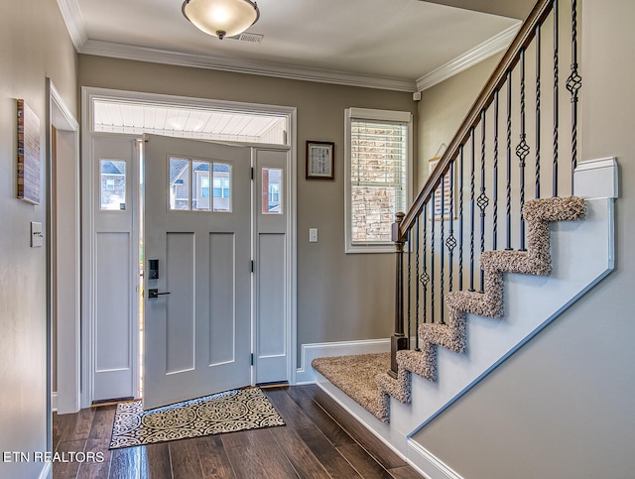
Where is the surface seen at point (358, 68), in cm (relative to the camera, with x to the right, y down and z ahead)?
(35, -144, 390)

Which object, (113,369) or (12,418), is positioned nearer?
(12,418)

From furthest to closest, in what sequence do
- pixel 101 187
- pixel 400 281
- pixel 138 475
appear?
pixel 101 187 > pixel 400 281 > pixel 138 475

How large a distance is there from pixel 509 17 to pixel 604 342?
7.26 ft

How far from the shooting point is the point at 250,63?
3.71 metres

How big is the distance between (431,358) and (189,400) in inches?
79.1

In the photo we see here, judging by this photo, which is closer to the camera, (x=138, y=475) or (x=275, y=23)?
(x=138, y=475)

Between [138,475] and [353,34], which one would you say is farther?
[353,34]

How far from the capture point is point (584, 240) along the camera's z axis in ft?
5.20

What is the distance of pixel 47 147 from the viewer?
2.39 metres

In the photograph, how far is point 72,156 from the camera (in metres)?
3.26

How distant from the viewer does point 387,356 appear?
4000 mm

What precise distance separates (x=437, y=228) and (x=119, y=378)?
9.19 feet

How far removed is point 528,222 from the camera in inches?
69.4

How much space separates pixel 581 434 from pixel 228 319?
264 cm

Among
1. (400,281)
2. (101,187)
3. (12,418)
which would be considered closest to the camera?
(12,418)

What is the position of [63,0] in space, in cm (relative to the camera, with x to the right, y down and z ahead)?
(-145, -136, 263)

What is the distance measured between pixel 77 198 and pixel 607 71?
3.21 meters

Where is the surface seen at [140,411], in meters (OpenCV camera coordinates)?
(-1.26, 1.22, 3.29)

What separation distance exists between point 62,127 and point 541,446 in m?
3.33

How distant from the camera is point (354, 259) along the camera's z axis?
4.08 m

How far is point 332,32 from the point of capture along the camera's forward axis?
321cm

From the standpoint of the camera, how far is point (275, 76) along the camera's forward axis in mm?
3844
